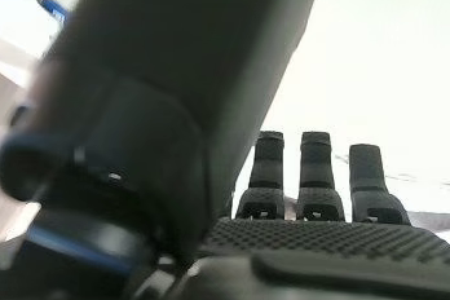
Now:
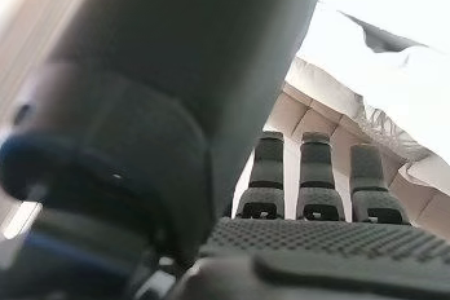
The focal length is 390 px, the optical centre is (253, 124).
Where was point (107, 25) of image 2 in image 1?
on the gripper
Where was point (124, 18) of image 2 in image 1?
on the gripper
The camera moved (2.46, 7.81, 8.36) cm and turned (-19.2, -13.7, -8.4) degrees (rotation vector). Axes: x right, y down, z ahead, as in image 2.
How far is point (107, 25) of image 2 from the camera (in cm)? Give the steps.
In image 1: it moves with the camera, so can't triangulate
Depth: about 4.8 cm
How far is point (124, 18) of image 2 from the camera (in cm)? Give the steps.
In image 1: it moves with the camera, so can't triangulate
Depth: about 4.8 cm
